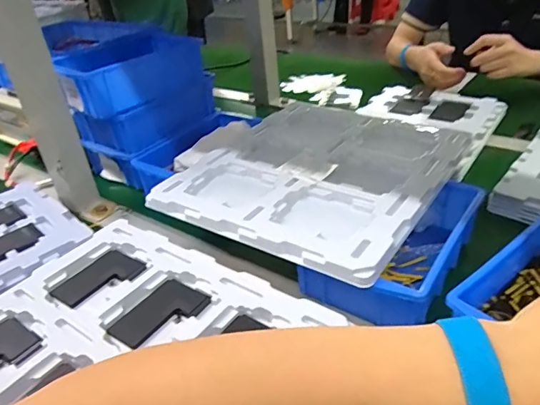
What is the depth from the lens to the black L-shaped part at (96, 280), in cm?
46.8
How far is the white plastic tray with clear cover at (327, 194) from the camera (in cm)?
55.8
